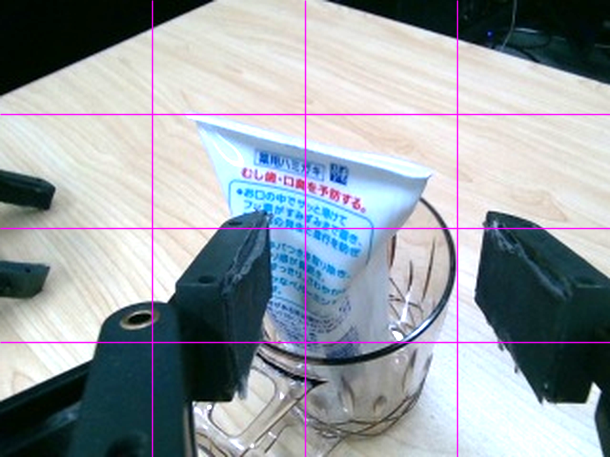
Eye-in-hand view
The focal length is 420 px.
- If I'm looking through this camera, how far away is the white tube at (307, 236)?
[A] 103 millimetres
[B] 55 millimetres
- A
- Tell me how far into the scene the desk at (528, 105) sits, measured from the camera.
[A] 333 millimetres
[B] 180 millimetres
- A
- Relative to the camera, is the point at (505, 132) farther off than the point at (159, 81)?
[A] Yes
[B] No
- B
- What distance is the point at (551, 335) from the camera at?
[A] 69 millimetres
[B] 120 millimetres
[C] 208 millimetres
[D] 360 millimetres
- A
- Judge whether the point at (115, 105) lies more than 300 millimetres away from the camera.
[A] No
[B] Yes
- B
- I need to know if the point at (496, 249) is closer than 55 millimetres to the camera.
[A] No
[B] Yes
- A
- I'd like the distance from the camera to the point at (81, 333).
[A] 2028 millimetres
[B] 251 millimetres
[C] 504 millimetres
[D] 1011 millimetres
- B
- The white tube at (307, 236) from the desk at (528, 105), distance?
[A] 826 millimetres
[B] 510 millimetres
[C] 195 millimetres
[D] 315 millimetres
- D
